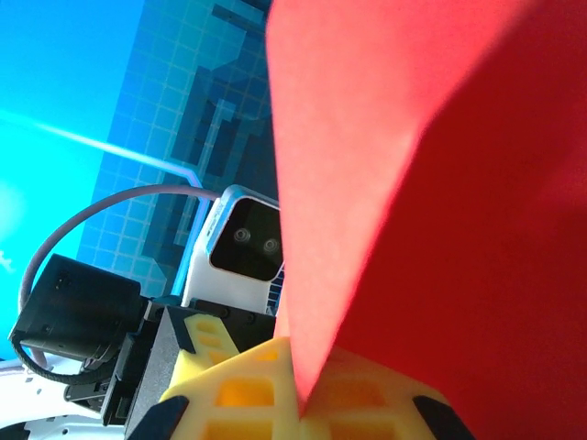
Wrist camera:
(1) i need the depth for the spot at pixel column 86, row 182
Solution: 63.0 cm
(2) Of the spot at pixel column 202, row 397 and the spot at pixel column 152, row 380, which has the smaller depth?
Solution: the spot at pixel column 202, row 397
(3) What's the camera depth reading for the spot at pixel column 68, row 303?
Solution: 21.1 cm
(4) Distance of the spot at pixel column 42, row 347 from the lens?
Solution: 21.1 cm
